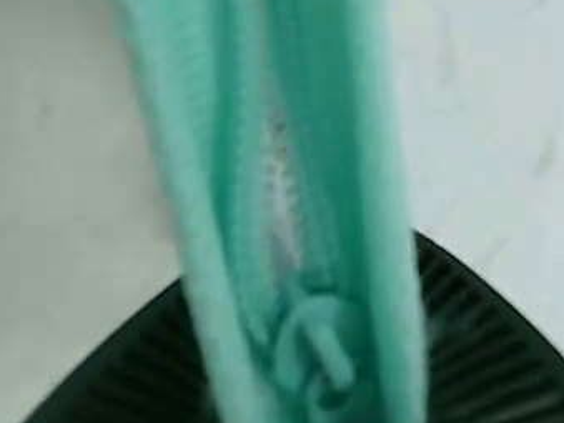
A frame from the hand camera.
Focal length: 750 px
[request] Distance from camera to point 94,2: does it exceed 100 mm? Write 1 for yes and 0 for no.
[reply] 1
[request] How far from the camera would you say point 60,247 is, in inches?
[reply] approx. 10.0 in
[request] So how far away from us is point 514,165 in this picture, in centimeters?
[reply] approx. 24.8 cm
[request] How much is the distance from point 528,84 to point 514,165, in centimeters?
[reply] approx. 2.8 cm
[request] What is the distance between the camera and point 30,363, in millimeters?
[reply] approx. 260 mm
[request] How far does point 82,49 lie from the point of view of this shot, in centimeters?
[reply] approx. 24.3 cm
